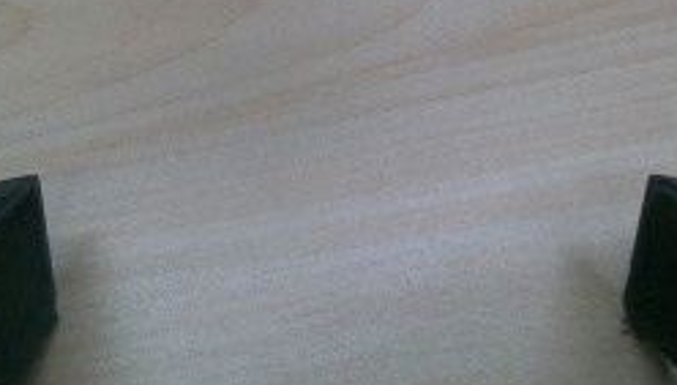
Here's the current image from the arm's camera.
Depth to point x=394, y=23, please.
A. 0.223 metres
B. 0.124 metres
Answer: B.
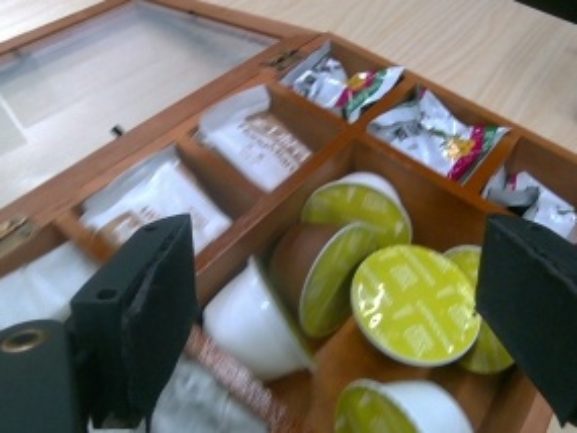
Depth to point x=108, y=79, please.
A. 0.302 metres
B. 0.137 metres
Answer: A.
